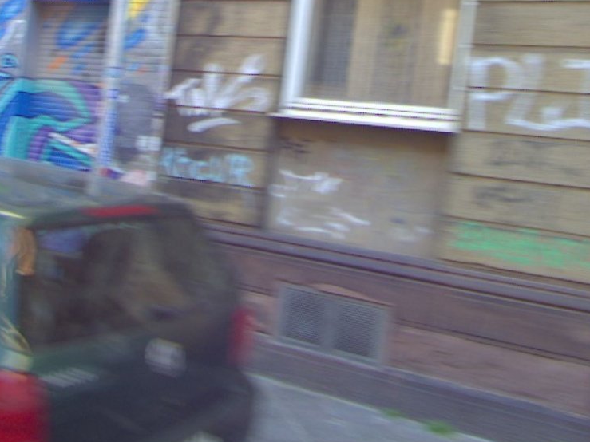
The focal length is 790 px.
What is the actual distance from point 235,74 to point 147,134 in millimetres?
998

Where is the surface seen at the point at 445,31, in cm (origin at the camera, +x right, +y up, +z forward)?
(110, 135, 585)

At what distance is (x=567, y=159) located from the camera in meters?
4.86

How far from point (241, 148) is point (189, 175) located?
51 centimetres

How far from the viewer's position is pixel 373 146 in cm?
552

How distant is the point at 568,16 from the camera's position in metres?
4.88

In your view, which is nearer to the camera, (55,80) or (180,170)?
(180,170)

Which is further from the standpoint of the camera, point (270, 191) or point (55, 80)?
point (55, 80)

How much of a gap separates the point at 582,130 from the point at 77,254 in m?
3.22

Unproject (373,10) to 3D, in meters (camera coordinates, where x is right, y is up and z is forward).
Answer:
(0.60, 1.57, 6.11)

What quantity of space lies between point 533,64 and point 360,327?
6.41 ft

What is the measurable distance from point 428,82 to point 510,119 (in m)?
1.05

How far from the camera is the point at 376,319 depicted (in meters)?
5.30

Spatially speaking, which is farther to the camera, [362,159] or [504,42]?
[362,159]

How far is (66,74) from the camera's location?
7.04 m

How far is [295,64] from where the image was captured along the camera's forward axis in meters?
5.86

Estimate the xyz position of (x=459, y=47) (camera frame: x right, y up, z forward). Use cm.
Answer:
(119, 121, 578)

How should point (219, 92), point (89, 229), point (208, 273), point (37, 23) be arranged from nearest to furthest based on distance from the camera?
point (89, 229)
point (208, 273)
point (219, 92)
point (37, 23)

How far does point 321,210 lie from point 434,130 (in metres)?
1.01

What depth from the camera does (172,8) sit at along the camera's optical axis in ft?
20.1

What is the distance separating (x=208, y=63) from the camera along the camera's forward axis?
235 inches

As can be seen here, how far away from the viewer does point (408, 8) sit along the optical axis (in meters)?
6.04

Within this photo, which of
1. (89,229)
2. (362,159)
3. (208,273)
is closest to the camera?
(89,229)
